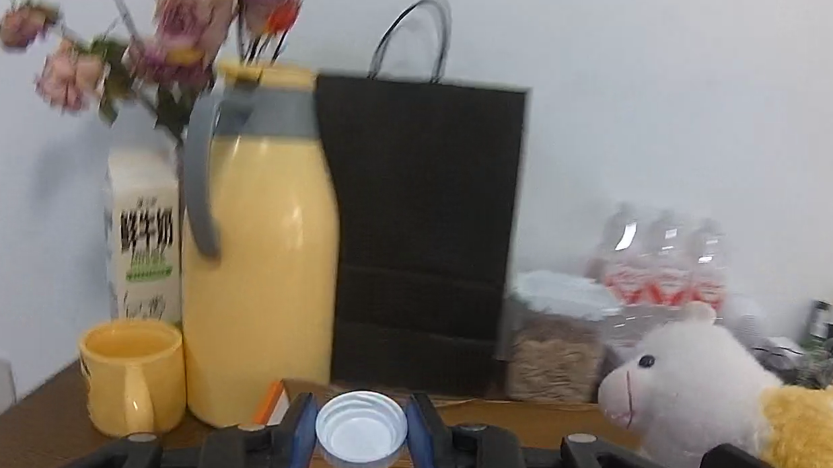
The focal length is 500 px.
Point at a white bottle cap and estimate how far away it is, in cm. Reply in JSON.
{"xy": [360, 428], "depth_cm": 12.6}
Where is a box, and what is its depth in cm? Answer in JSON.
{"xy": [140, 183], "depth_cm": 47.5}
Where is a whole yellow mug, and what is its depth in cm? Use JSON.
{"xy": [122, 395], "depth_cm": 36.6}
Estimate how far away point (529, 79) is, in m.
0.560
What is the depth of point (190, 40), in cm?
39.7
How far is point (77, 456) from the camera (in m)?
0.350
